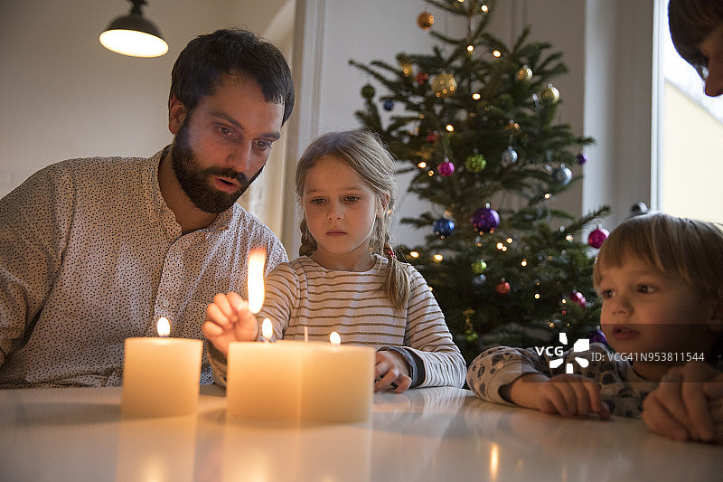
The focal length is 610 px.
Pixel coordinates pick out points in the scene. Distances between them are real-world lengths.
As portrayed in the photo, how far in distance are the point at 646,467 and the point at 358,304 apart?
2.55ft

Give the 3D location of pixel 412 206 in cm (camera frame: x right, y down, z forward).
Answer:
(20, -14, 244)

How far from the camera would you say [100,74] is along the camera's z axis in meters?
0.97

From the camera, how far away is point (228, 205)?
3.93 ft

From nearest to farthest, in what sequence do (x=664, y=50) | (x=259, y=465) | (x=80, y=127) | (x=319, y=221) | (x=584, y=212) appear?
(x=259, y=465) → (x=664, y=50) → (x=80, y=127) → (x=319, y=221) → (x=584, y=212)

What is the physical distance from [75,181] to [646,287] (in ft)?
3.06

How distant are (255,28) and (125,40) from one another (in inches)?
10.5

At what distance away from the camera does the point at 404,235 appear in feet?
8.30

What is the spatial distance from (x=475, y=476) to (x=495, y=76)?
1661 millimetres

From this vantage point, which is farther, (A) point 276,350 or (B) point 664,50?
(B) point 664,50

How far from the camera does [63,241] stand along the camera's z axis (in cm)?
106

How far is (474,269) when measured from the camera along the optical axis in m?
1.76

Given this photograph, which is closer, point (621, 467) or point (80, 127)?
point (621, 467)

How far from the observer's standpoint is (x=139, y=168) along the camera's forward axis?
113cm

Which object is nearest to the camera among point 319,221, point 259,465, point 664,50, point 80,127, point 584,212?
point 259,465

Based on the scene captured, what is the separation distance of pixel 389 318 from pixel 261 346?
0.65m

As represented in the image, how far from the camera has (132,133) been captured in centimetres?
103

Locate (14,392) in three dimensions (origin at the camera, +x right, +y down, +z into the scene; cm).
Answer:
(-37, 16, 65)

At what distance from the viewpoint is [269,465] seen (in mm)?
381

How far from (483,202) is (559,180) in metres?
0.24

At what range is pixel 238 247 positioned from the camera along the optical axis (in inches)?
48.1

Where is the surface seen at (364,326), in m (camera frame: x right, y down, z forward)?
(0.01, 0.16, 1.15)

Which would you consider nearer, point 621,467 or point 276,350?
point 621,467
